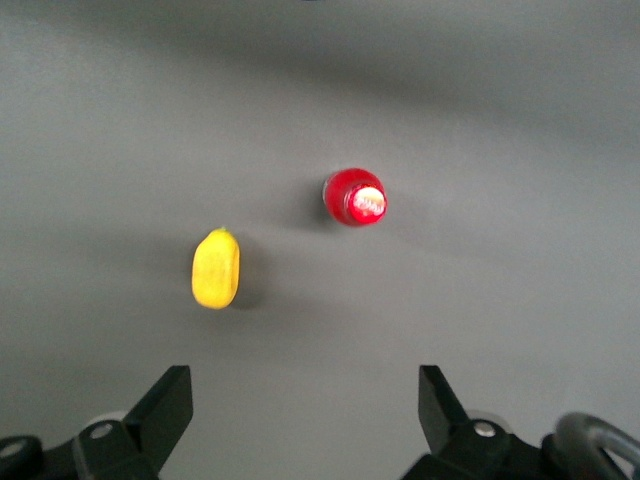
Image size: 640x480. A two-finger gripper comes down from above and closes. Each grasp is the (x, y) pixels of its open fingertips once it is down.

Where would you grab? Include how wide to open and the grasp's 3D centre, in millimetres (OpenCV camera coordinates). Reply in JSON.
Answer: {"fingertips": [[189, 263], [249, 268]], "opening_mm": 65, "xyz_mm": [-114, 28, 419]}

